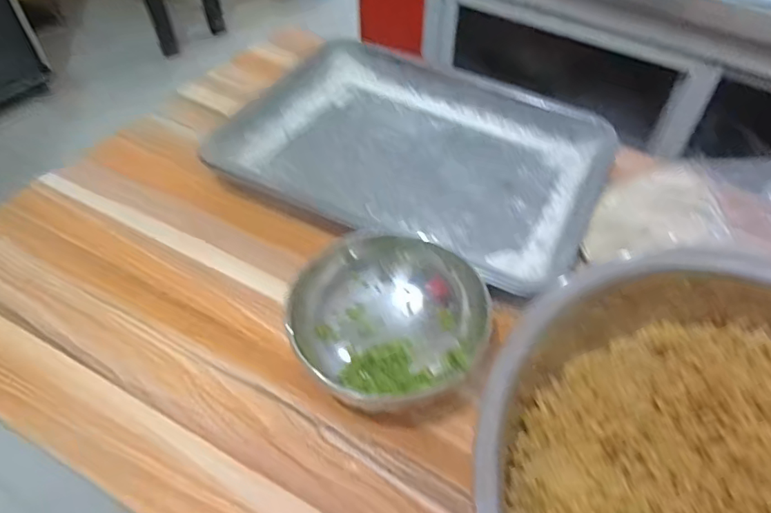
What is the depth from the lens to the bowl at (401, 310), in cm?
43.2
